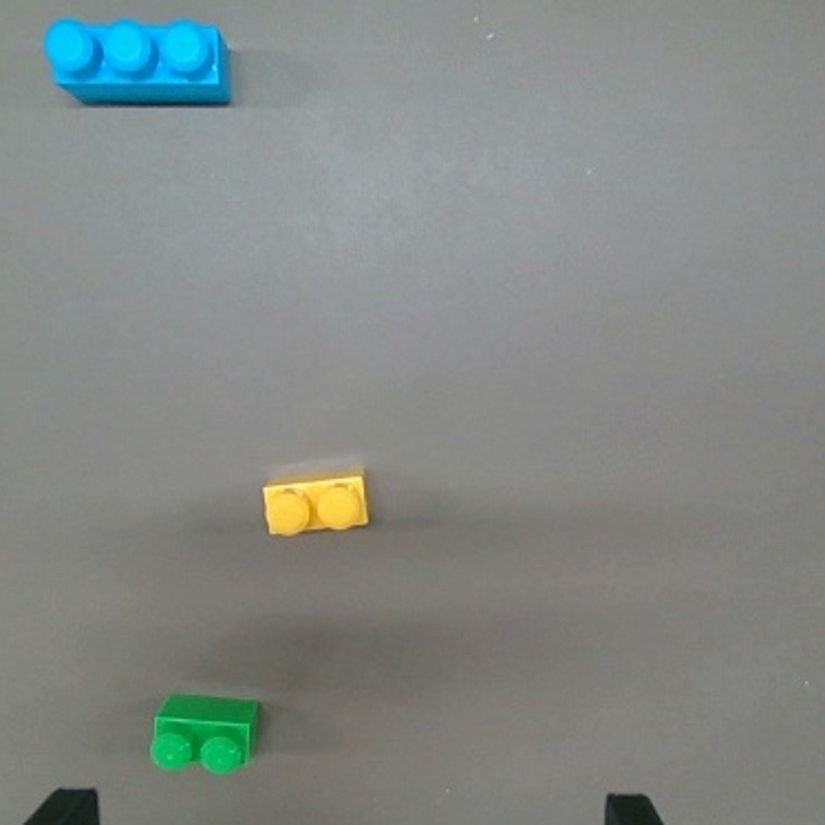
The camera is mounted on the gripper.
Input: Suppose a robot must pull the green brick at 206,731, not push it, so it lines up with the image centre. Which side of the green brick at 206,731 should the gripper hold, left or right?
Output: right
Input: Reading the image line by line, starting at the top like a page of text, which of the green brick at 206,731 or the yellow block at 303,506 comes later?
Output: the green brick
